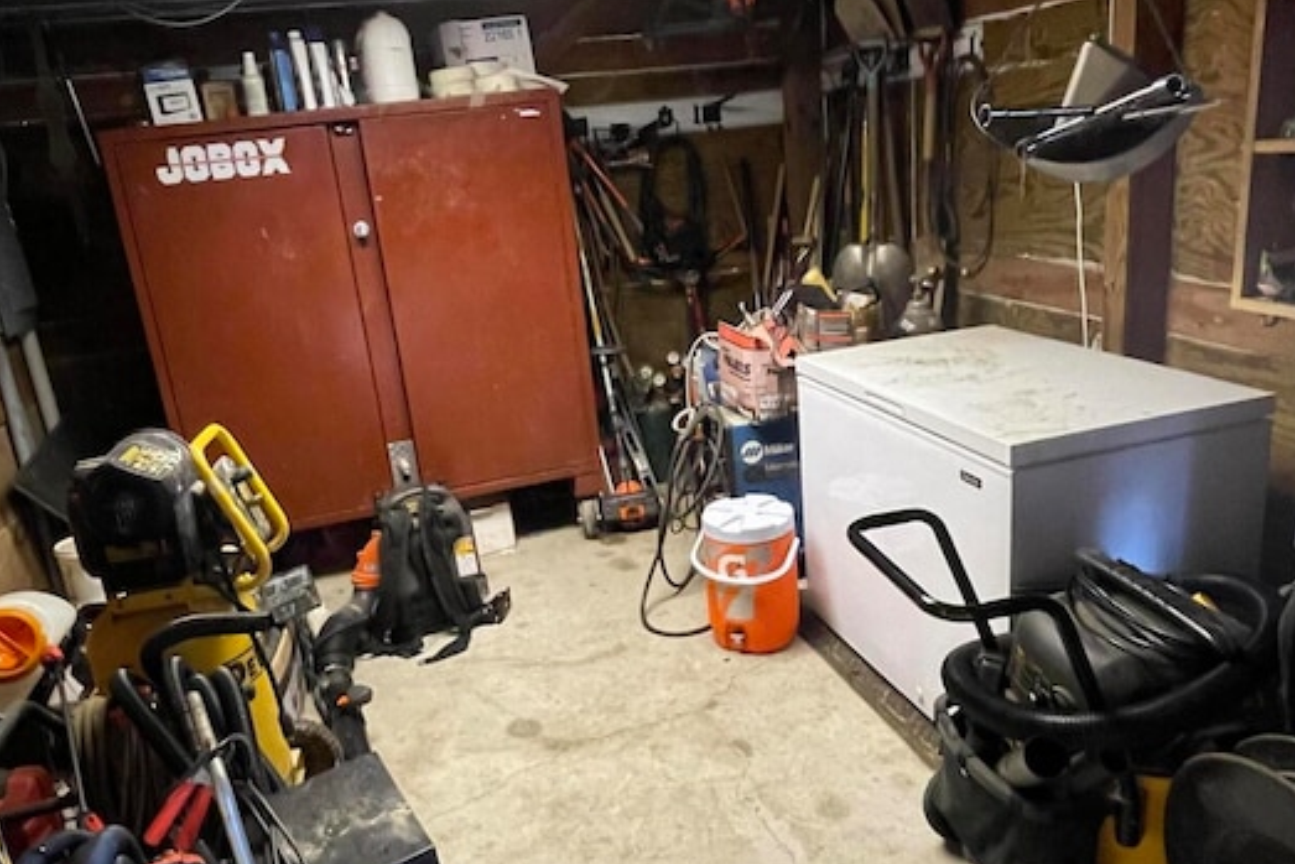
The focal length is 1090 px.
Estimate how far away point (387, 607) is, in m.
2.674
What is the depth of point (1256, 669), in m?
1.342
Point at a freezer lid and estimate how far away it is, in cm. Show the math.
Pixel: (1023, 392)
Edges: (801, 377), (1271, 412)
Size in pixels = √((1271 - 801)² + (412 - 377)²) = 471 px
Actual size ≈ 82.9 cm
Distance = focal length · actual size / size in pixels = 1090 · 82.9 / 471 = 191.8 cm
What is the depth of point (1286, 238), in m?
1.809
